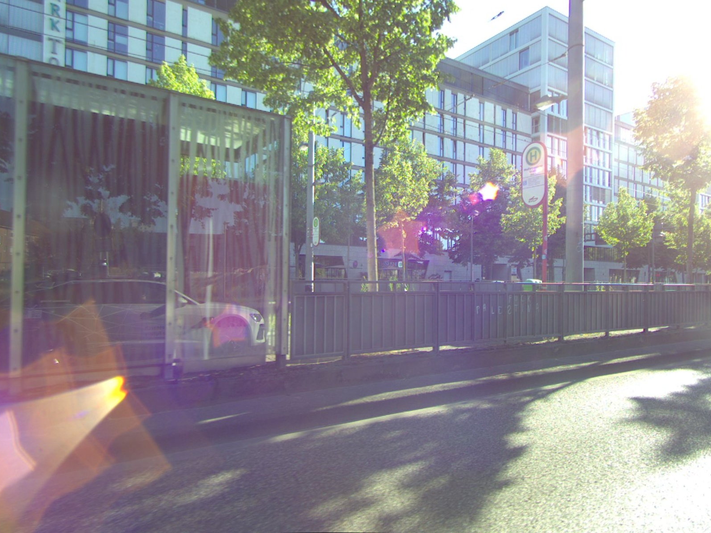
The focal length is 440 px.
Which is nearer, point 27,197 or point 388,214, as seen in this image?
point 27,197

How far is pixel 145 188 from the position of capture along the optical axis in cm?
414

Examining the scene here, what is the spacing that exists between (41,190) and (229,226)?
1.70 m

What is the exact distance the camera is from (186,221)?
14.5ft

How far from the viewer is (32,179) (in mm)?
3679

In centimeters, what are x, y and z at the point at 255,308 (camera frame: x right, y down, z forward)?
(-111, 45, 480)

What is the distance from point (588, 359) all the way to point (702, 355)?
333 cm

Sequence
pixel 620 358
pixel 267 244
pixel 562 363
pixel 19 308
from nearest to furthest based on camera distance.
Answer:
1. pixel 19 308
2. pixel 267 244
3. pixel 562 363
4. pixel 620 358

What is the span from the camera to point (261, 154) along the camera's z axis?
199 inches

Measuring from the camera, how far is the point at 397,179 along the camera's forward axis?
66.1 feet

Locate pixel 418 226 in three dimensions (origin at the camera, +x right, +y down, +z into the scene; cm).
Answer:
(492, -307, 3497)

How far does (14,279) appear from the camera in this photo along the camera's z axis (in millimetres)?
3525

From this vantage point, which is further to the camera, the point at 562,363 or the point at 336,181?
the point at 336,181

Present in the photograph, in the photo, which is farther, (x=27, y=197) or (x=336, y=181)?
(x=336, y=181)

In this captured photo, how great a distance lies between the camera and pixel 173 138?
4.13 metres

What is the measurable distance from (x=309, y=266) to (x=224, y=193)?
13.5m

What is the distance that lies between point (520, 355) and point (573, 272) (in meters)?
2.85

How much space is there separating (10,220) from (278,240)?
238 cm

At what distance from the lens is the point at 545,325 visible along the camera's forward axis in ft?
24.5

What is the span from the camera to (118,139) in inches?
160

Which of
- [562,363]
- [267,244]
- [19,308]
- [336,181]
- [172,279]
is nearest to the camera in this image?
[19,308]

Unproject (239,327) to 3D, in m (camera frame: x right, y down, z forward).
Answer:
(-1.27, 0.64, 4.71)

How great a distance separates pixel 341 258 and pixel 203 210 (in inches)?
1725
